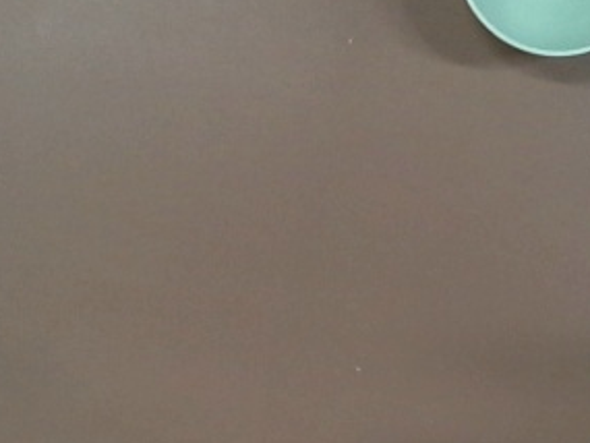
- Point (x=533, y=359) is how far from the camera, in cm? Tell me briefly.
- Measured from the camera, point (x=533, y=359) is 53cm away.
- Along the viewing direction, how far away is point (x=90, y=232), in cm? Tell me briefly.
- In camera coordinates, point (x=90, y=232) has a depth of 55cm.
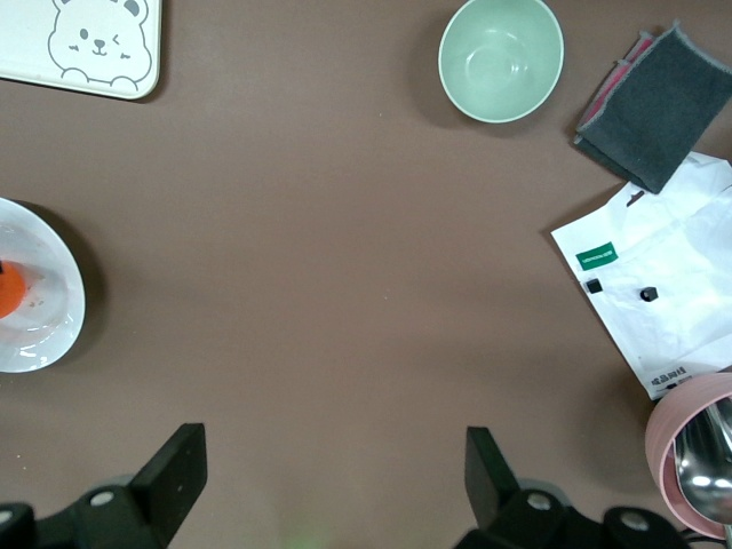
- Point (x=415, y=370) is how far from the camera, in cm? Tell me briefly.
- Measured from the camera, point (x=415, y=370) is 57cm away.
- Along the viewing direction, how far away is point (x=705, y=47), in cm? Tell me briefly.
- In camera coordinates, point (x=705, y=47) has a depth of 46cm.
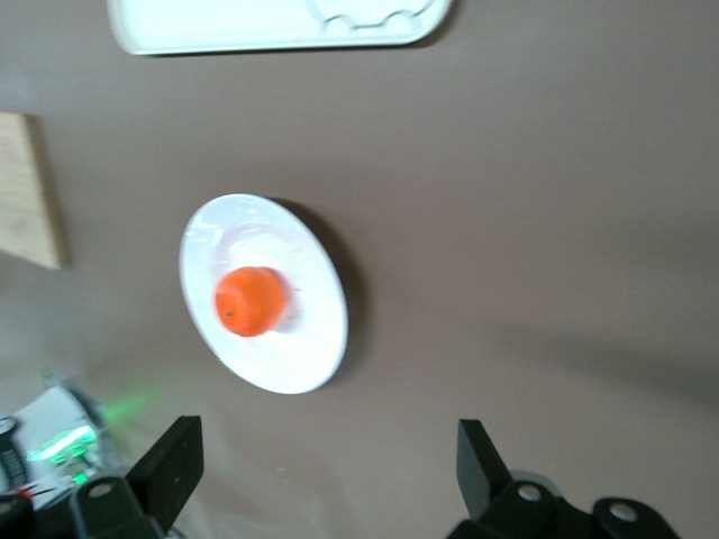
- Point (x=187, y=432) is how far from the camera, in cm? Tell me briefly.
- Measured from the camera, point (x=187, y=432) is 14cm away.
- Along the viewing direction, how far away is point (x=69, y=237), in cm? Tell me briefly.
- In camera coordinates, point (x=69, y=237) has a depth of 68cm.
